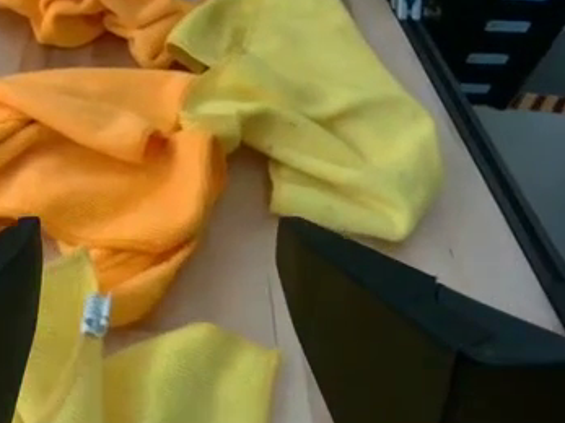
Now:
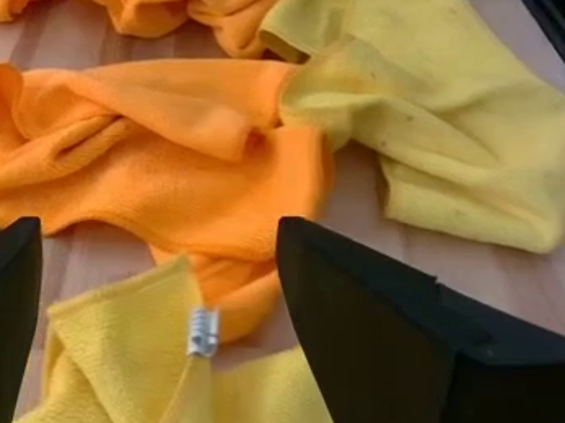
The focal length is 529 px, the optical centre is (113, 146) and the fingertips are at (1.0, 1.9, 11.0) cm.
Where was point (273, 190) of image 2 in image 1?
[170, 189]
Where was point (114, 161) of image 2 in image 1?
[26, 163]
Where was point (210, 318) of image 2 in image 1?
[103, 302]
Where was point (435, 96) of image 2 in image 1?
[315, 105]
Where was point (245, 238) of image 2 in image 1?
[144, 232]
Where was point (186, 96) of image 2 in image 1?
[96, 103]
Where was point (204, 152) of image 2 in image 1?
[110, 154]
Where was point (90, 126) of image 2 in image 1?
[4, 129]
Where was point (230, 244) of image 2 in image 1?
[131, 238]
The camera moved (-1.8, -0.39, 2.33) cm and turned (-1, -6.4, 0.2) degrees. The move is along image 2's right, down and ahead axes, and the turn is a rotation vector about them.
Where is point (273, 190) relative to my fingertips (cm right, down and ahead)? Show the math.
In image 1: (170, 189)
Lens distortion: small
With the camera's turn undone = (170, 189) rotated by (1, 6.4, -0.2) degrees = (231, 180)
Shift in x = 231 - 273 = -42 px
Pixels from centre = 231 - 113 = 118 px
Depth = (focal length * move right - pixels from centre * move ahead) / shift = (529 * (-1.8) - 118 * 2.33) / (-42) = (-952.2 - 274.94) / (-42) = -1227.14 / (-42) = 29.2 cm
Right of the camera = (x - centre x) * depth / focal length = (273 - 113) * 29.2 / 529 = 8.8 cm
Down from the camera = (y - centre y) * depth / focal length = (190 - 146) * 29.2 / 529 = 2.4 cm
From the fingertips = (right, down, depth) - fingertips = (8.8, 2.4, 29.2) - (1.0, 1.9, 11.0) = (7.8, 0.5, 18.2) cm
Between the fingers? no
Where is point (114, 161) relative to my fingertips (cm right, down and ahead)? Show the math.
In image 1: (26, 163)
Lens distortion: small
With the camera's turn undone = (26, 163) rotated by (1, 6.4, -0.2) degrees = (86, 154)
Shift in x = 86 - 114 = -28 px
Pixels from centre = 86 - 113 = -27 px
Depth = (focal length * move right - pixels from centre * move ahead) / shift = (529 * (-1.8) - (-27) * 2.33) / (-28) = (-952.2 - (-62.91)) / (-28) = -889.29 / (-28) = 31.8 cm
Right of the camera = (x - centre x) * depth / focal length = (114 - 113) * 31.8 / 529 = 0.1 cm
Down from the camera = (y - centre y) * depth / focal length = (161 - 146) * 31.8 / 529 = 0.9 cm
From the fingertips = (right, down, depth) - fingertips = (0.1, 0.9, 31.8) - (1.0, 1.9, 11.0) = (-0.9, -1.0, 20.8) cm
Between the fingers? no
